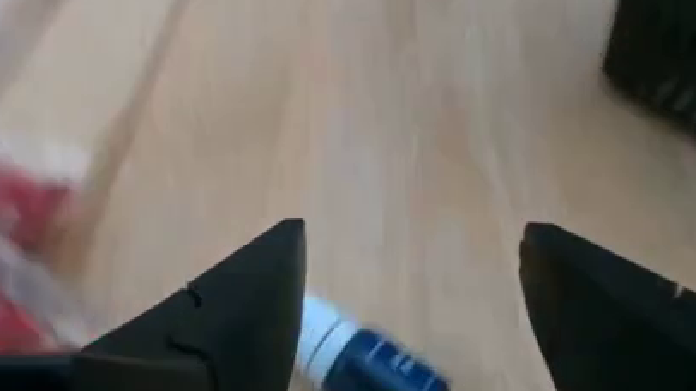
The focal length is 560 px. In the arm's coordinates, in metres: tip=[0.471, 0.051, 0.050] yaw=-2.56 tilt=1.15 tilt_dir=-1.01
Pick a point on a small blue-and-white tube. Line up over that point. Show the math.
Small blue-and-white tube: at (364, 360)
Where the gripper would land: (387, 343)
Offset right in the picture ≈ -0.007 m
Offset up in the picture ≈ -0.011 m
Picture right, in the arm's axes = (cos(yaw), sin(yaw)) = (cos(-2.56), sin(-2.56)) = (-0.836, -0.549)
Picture up, in the arm's axes = (-sin(yaw), cos(yaw)) = (0.549, -0.836)
Move = offset right × picture right + offset up × picture up = -0.007 × (-0.836, -0.549) + (-0.011) × (0.549, -0.836) = (0.000, 0.013) m
New position = tip + move = (0.471, 0.051) + (0.000, 0.013) = (0.471, 0.064) m
Distance to move = √(0.000² + 0.013²) = 0.013 m
Lined up before moving (within 0.02 m)? 0.013 < 0.02, so yes
